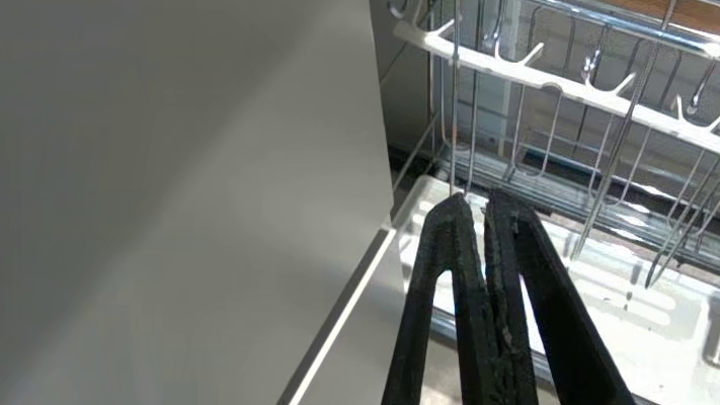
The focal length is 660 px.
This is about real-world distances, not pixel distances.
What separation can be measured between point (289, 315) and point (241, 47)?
177mm

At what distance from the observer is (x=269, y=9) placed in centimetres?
25.6

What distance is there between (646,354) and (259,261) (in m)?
0.524

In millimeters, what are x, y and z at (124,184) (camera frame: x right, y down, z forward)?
(-74, -5, 215)

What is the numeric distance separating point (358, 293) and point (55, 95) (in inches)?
12.66

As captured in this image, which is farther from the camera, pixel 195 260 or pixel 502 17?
pixel 502 17

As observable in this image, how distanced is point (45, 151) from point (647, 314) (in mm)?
665

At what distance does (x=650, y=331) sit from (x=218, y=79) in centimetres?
60.8

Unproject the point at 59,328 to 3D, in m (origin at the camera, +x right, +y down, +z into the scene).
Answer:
(-0.094, 0.040, 0.212)

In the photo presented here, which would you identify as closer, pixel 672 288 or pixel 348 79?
pixel 348 79

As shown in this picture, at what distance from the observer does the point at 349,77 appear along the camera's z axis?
345 millimetres

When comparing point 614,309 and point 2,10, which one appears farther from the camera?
point 614,309

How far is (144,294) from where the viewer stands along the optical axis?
24.6 cm

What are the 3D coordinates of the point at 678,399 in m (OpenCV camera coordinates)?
(0.335, 0.207, 0.655)

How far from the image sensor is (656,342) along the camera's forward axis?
682 millimetres

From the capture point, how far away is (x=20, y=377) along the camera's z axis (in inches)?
8.10

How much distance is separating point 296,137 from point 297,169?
0.020 meters

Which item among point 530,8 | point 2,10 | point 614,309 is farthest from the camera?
point 614,309

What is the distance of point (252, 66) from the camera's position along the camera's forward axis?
0.848 ft

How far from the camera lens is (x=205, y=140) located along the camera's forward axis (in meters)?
0.246

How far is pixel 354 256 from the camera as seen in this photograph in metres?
0.449

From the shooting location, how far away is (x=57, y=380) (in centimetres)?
22.1

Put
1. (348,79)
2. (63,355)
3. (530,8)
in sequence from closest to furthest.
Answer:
(63,355) < (348,79) < (530,8)
